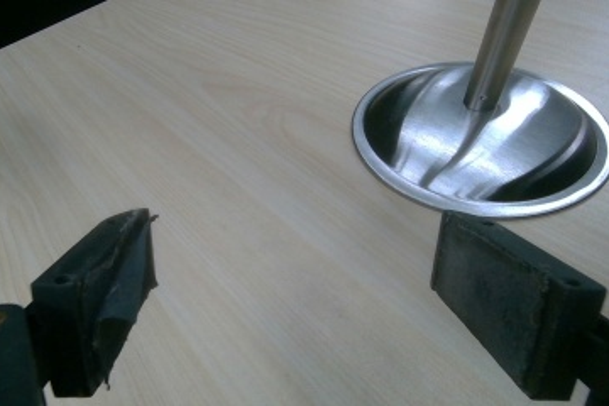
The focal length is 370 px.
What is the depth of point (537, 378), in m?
0.068
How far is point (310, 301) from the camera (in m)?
0.182
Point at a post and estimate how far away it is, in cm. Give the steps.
Pixel: (496, 51)
Opposite edges: (480, 44), (514, 59)
Span in pixels = √((514 - 480)² + (59 - 44)²) = 37 px
True span ≈ 1.9 cm
Depth = focal length · true span / span in pixels = 370 · 1.9 / 37 = 19.0 cm
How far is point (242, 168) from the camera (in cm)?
24.7
